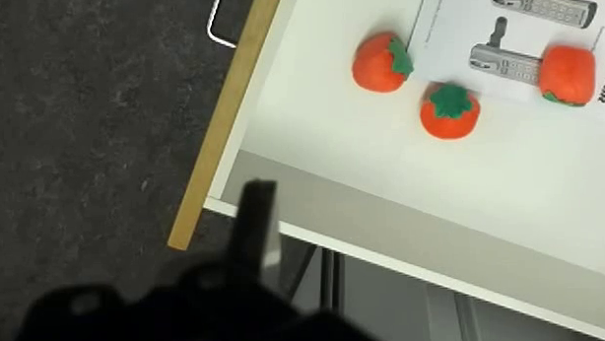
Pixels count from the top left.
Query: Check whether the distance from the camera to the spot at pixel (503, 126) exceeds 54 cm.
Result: yes
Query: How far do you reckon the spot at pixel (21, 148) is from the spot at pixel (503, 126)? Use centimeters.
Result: 128.3 cm
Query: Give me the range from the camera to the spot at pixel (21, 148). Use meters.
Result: 1.674 m
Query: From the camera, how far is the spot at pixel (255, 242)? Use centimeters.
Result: 13.1 cm
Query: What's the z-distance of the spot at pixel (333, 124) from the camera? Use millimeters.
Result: 717 mm
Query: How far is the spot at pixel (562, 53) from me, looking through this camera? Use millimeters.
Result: 636 mm
